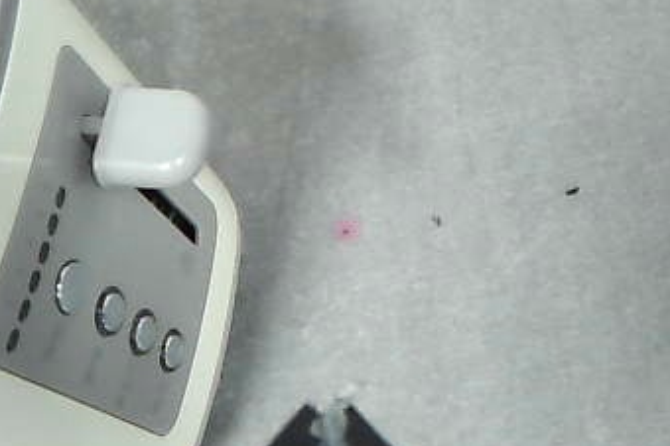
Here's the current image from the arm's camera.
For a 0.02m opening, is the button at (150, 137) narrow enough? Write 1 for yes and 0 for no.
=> 0
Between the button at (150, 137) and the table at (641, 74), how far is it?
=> Somewhere around 21cm.
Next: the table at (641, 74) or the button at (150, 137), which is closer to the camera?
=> Closer: the button
